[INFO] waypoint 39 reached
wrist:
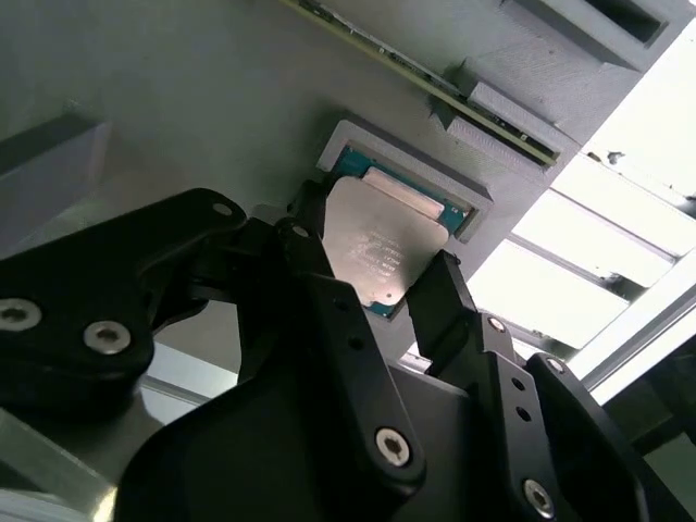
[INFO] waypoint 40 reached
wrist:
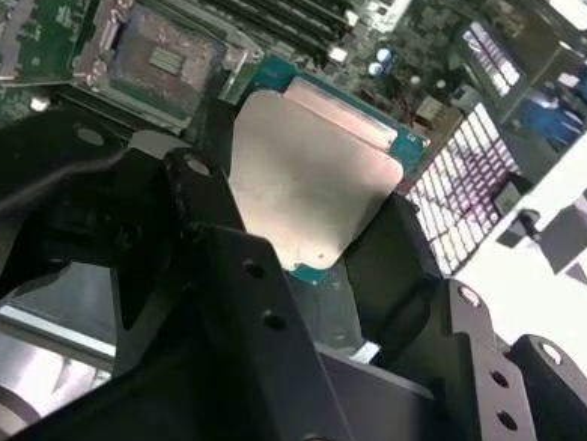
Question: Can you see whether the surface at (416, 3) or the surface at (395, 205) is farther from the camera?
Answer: the surface at (416, 3)

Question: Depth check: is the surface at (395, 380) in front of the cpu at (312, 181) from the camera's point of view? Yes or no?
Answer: yes

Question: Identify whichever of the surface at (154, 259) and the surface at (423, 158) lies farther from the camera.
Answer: the surface at (423, 158)

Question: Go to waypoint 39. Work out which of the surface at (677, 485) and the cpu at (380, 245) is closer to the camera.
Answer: the cpu at (380, 245)

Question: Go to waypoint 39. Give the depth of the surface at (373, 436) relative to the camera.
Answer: ~6.1 cm

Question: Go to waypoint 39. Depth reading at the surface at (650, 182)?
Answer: ~15.4 cm

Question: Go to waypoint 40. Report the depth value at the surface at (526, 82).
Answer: ~25.5 cm

